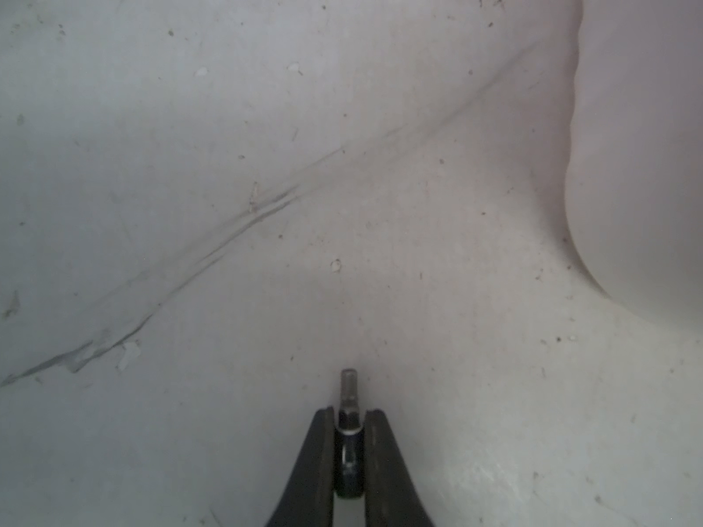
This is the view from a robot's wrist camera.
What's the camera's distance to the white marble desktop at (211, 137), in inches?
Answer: Estimated at 4.2 in.
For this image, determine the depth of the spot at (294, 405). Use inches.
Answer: It's about 4.0 in away.
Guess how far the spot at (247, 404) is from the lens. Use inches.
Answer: The depth is 4.0 in.
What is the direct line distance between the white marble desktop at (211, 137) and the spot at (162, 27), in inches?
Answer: It comes to 1.8 in.
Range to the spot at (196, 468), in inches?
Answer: 3.9 in.
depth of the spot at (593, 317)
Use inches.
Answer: The spot at (593, 317) sits about 3.9 in away.
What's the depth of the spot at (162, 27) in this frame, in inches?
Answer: Roughly 4.4 in from the viewpoint.
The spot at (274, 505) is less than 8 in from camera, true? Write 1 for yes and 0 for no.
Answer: 1
